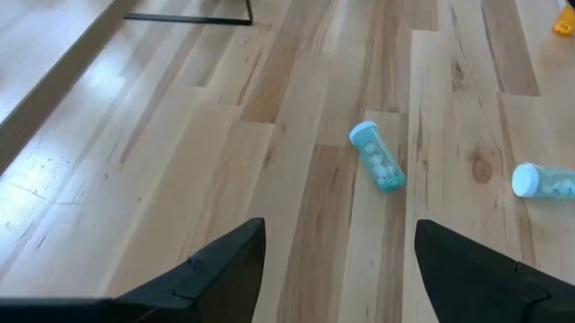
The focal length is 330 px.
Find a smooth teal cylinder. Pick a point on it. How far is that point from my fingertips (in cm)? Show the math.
Where the fingertips would meet: pixel (348, 235), depth ≈ 11.0 cm
Smooth teal cylinder: pixel (377, 154), depth ≈ 29.1 cm
Ahead = object depth - fingertip depth = 29.1 - 11.0 = 18.1 cm
Right of the fingertips ≈ 4.3 cm
Down from the fingertips ≈ -4.0 cm
Total distance = √(ahead² + right² + down²) = √(18.1² + 4.3² + (-4.0)²) = 19.0 cm
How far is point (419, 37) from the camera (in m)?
0.400
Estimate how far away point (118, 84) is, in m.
0.379
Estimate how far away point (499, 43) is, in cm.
38.7
